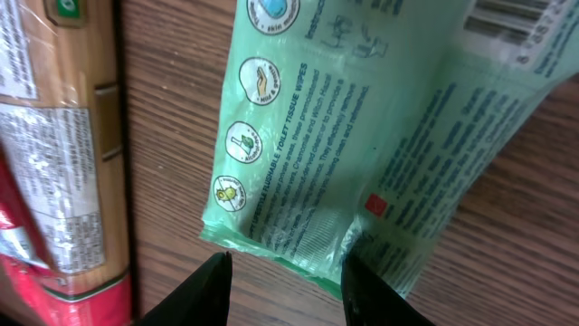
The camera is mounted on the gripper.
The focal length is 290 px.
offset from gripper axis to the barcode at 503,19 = right by 0.052 metres, up by 0.073 metres
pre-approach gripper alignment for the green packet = right by 0.026 metres, up by 0.056 metres
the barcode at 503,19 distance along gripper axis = 0.006 metres
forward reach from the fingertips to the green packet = 0.009 metres
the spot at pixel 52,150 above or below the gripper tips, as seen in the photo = above
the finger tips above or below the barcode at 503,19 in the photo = below
